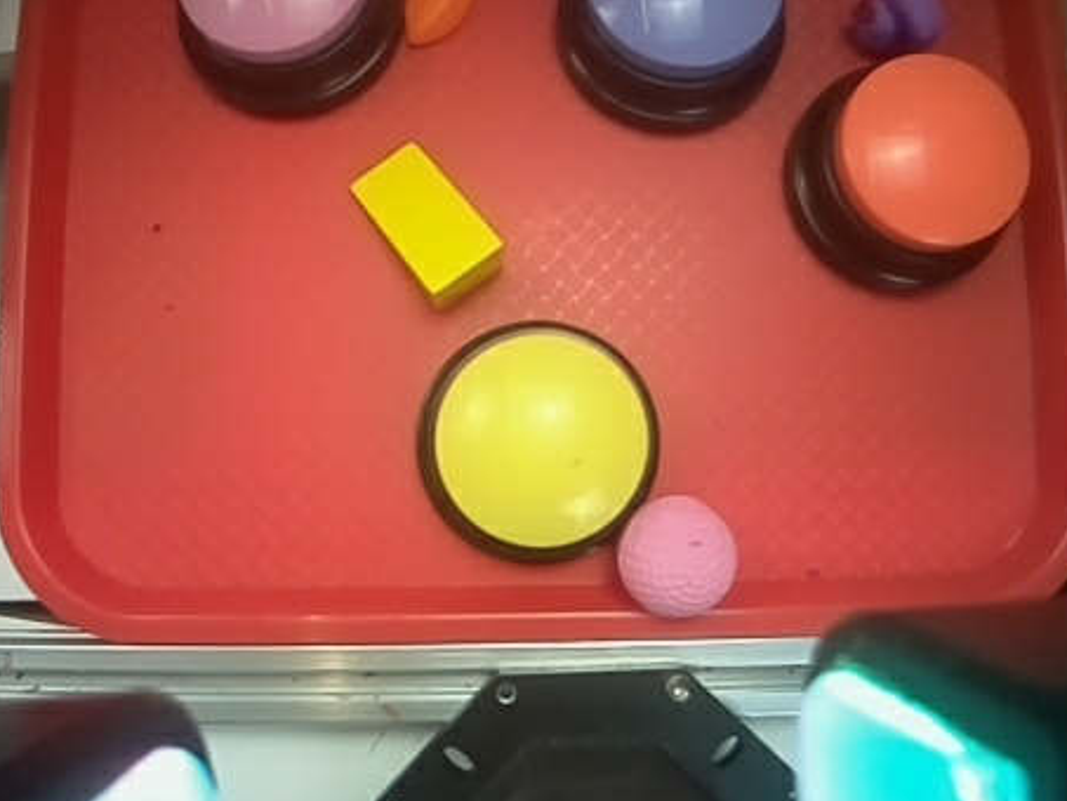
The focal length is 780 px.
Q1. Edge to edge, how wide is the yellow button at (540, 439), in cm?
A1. About 8.0 cm.

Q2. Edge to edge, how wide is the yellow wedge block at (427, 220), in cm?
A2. About 3.1 cm.

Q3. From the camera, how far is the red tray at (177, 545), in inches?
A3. Looks like 11.3 in.

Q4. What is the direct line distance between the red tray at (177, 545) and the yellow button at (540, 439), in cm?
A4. Approximately 14.4 cm.

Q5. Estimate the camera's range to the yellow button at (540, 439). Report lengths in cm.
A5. 25.5 cm or so.

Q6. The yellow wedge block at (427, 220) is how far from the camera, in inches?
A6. Maybe 10.8 in.

